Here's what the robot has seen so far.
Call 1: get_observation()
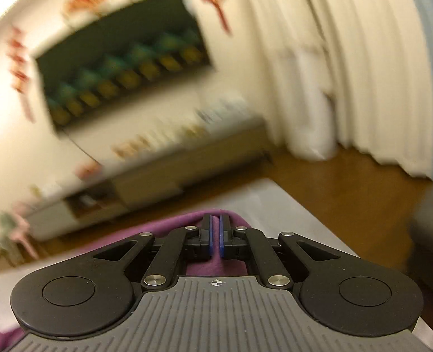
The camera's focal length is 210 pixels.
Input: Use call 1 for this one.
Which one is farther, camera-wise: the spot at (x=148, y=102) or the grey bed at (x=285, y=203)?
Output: the spot at (x=148, y=102)
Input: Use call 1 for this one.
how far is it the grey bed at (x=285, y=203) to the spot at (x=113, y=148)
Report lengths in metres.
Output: approx. 1.59m
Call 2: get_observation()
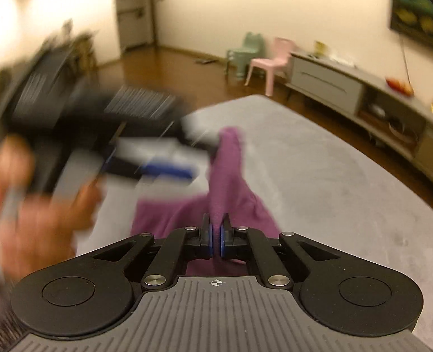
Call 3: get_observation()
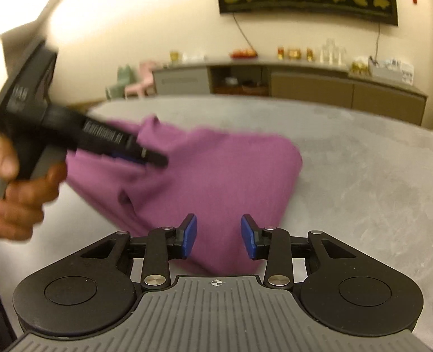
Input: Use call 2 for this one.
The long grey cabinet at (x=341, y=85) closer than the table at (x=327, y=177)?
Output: no
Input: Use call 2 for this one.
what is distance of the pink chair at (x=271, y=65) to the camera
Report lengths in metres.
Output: approx. 1.62m
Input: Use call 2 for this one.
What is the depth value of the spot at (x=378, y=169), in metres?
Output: approx. 0.36m
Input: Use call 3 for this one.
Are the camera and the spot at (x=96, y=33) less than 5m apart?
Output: yes
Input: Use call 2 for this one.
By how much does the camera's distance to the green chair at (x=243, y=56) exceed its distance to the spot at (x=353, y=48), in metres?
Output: approx. 0.78m
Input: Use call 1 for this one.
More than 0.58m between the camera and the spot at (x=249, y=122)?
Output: yes
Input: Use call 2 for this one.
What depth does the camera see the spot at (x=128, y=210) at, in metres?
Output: approx. 0.31m
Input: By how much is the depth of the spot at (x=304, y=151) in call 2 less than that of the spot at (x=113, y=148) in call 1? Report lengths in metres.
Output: 1.21m
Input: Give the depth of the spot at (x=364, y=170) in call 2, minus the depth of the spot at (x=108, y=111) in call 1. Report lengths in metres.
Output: -1.13m
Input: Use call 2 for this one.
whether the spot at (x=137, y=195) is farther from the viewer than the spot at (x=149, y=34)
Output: no
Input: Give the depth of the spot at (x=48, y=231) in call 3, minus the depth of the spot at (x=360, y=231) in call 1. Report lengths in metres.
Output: -0.60m
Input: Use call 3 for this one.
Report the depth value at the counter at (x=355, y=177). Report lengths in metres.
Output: approx. 0.24m
